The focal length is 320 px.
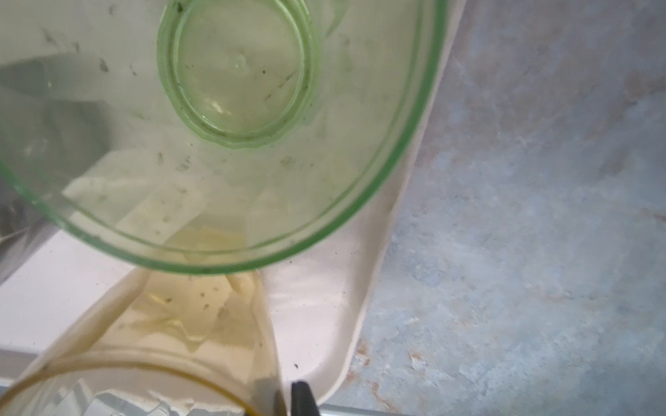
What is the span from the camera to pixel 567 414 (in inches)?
8.12

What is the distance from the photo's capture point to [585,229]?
6.58 inches

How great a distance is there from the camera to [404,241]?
15.4cm

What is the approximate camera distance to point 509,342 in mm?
183

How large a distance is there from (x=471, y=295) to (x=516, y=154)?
6.5 centimetres

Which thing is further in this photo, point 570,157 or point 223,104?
point 570,157

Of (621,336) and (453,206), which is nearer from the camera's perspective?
(453,206)

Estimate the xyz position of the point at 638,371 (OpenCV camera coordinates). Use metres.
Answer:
(0.164, 0.084, 0.202)

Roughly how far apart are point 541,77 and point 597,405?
7.08 inches

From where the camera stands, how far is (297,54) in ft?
0.388

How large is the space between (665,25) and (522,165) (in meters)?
0.064

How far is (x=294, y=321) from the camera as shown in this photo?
6.08 inches

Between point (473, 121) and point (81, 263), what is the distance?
0.176m

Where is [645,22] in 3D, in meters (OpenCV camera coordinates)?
(0.114, -0.064, 0.141)

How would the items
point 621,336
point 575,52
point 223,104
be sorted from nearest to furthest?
point 223,104
point 575,52
point 621,336

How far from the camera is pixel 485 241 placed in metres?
0.161

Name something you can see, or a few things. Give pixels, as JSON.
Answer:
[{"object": "short green glass", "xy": [244, 76]}]

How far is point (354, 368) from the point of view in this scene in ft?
0.569
